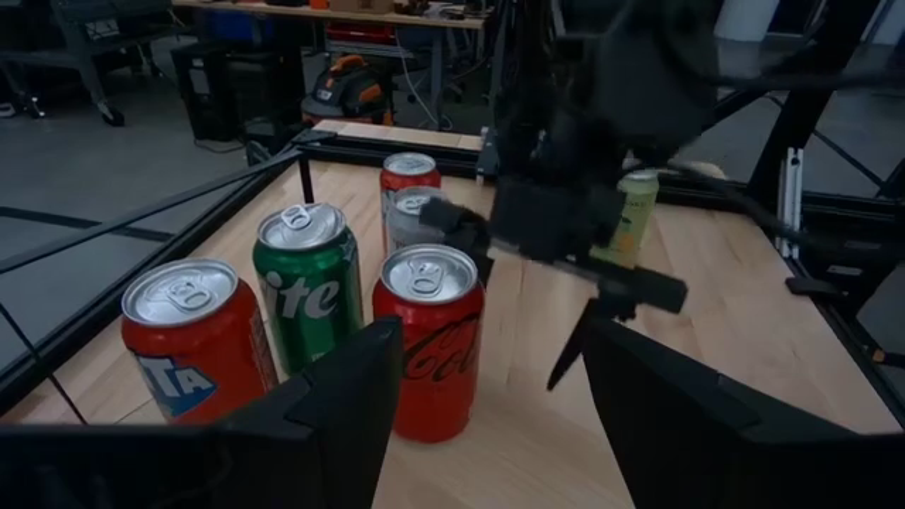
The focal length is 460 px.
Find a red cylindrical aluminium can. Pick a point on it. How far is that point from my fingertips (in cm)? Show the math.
Where the fingertips would meet: pixel (498, 338), depth ~ 11.0 cm
Red cylindrical aluminium can: pixel (429, 290), depth ~ 26.0 cm
Ahead = object depth - fingertip depth = 26.0 - 11.0 = 15.0 cm
Right of the fingertips ~ -2.5 cm
Down from the fingertips ~ -0.1 cm
Total distance = sqrt(ahead**2 + right**2 + down**2) = sqrt(15.0**2 + (-2.5)**2 + (-0.1)**2) = 15.2 cm
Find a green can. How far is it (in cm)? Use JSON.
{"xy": [306, 246], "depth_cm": 28.1}
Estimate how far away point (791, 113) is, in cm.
60.9
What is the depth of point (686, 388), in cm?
6.9
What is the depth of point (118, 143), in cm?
301.6
